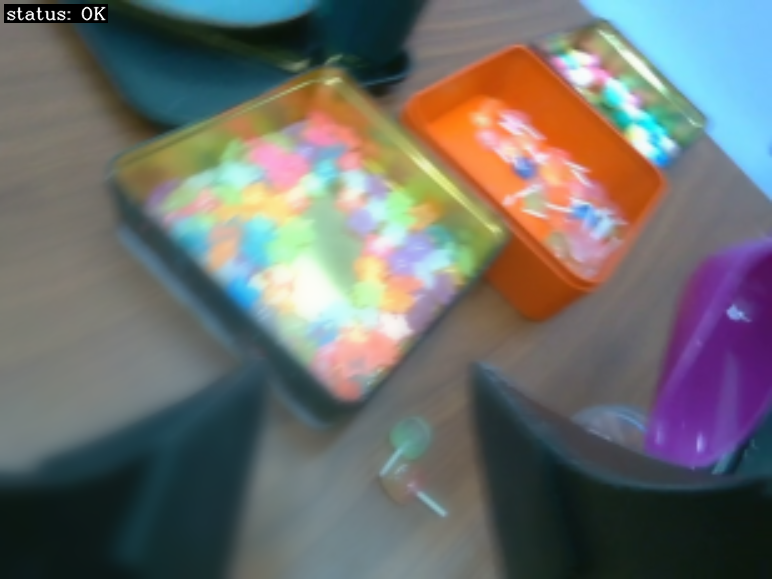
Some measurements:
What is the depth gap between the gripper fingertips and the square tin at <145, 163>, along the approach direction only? Something like 13.3 centimetres.
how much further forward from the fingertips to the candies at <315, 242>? Around 14.3 centimetres to go.
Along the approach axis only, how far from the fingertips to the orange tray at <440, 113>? Approximately 31.2 centimetres.
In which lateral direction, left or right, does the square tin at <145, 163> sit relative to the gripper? Going by the photo, left.
